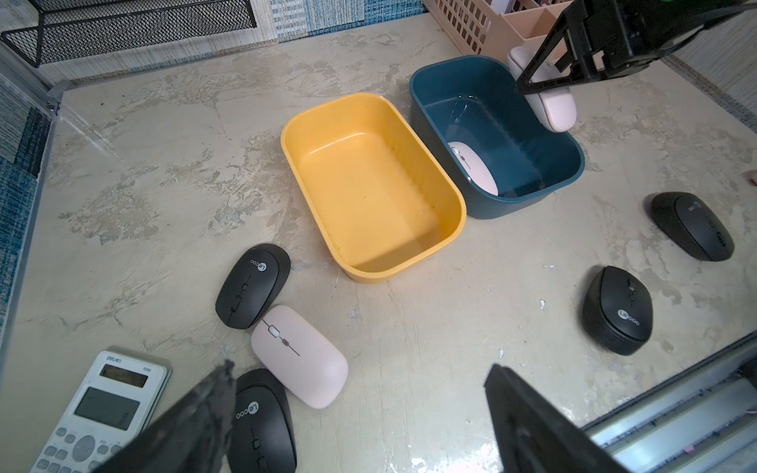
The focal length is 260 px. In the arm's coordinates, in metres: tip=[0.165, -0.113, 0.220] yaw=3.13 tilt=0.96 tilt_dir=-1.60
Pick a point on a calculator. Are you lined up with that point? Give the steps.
Calculator: pixel (107, 405)
Where the gripper would land if lowered straight down: (361, 380)
Gap right in the image ≈ -0.245 m
Gap up in the image ≈ -0.020 m
Image right, in the arm's axes = (cos(yaw), sin(yaw)) = (cos(3.13), sin(3.13)) = (-1.000, 0.012)
Image up, in the arm's axes = (-sin(yaw), cos(yaw)) = (-0.012, -1.000)
Move = gap right × image right + gap up × image up = -0.245 × (-1.000, 0.012) + (-0.020) × (-0.012, -1.000) = (0.245, 0.017) m
Goal = tip + move = (0.165, -0.113) + (0.245, 0.017) = (0.410, -0.096) m
Distance to move = √(0.245² + 0.017²) = 0.246 m
Lined up (within 0.02 m)? 0.246 ≥ 0.02, so no
